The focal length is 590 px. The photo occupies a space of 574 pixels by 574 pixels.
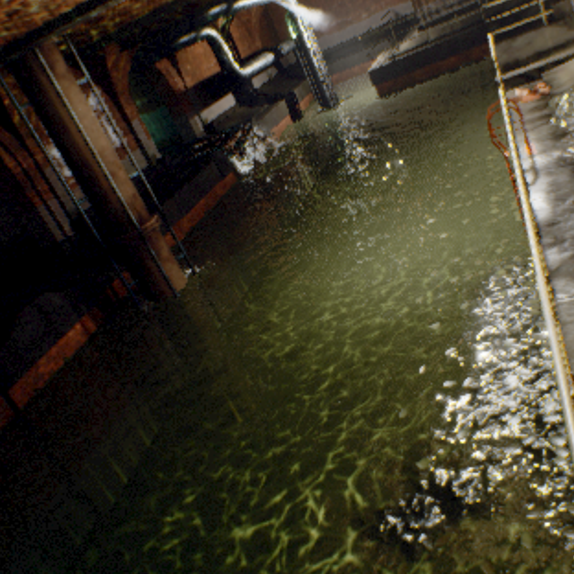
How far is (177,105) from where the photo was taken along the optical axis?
80.3 ft

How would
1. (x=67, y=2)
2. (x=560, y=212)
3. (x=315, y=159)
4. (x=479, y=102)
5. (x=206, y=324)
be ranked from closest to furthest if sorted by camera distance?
(x=560, y=212)
(x=67, y=2)
(x=206, y=324)
(x=479, y=102)
(x=315, y=159)

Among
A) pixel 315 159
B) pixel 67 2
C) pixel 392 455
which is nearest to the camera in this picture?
pixel 67 2

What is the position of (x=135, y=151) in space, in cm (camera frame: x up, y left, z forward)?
(469, 522, 2075)

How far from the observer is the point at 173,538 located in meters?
12.4

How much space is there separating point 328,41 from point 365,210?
1608 cm

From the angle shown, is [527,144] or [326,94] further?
[326,94]

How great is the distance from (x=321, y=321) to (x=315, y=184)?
489 inches

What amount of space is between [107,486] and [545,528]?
8.96m

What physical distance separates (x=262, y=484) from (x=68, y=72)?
9569 mm

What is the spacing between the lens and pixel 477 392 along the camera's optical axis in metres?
12.3

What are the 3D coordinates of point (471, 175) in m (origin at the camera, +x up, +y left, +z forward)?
(4.54, -7.61, 23.73)

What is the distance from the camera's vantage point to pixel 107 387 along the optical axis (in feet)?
45.2

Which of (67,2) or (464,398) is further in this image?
(464,398)

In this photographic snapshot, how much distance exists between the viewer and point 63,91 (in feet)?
39.4

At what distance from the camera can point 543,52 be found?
48.8 feet

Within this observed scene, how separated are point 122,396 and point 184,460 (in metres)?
2.14

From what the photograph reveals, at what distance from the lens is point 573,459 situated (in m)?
2.15

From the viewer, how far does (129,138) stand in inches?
812

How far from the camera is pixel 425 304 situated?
16974mm

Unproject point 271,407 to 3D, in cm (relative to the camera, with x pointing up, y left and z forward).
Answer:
(-315, 37, 1540)

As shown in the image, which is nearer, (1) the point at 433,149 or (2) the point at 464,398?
(2) the point at 464,398

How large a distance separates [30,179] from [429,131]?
54.2 feet
